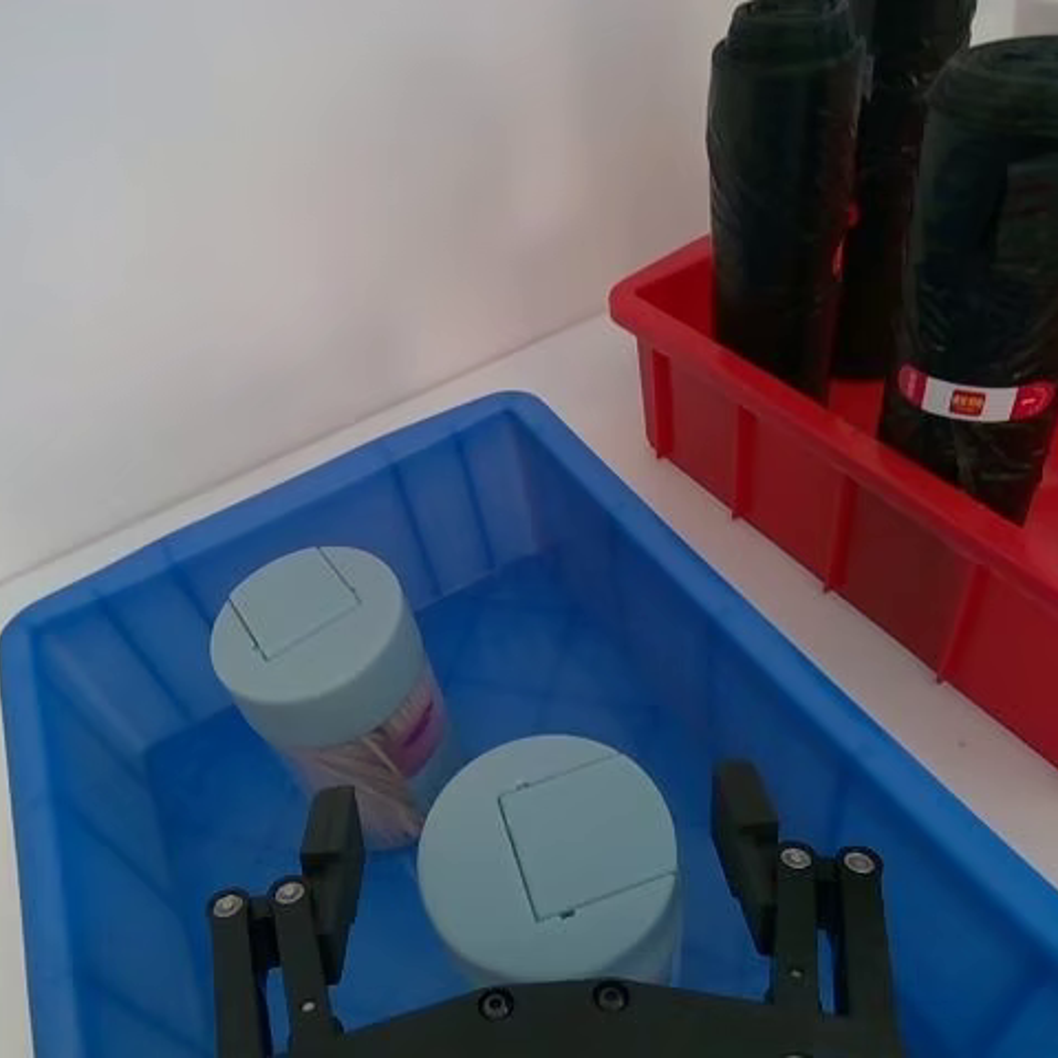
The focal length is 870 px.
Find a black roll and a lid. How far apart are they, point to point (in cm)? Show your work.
Black roll: at (1041, 122), depth: about 16.4 cm
Lid: at (316, 644), depth: about 20.3 cm
Gap across the image: about 18.0 cm
Depth gap = 20.3 - 16.4 = 3.9 cm
Straight-line distance = sqrt(gap across the image^2 + depth gap^2) = sqrt(18.0^2 + 3.9^2) = 18.4 cm
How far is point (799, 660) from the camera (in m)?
0.195
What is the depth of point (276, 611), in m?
0.213
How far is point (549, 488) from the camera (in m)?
0.278
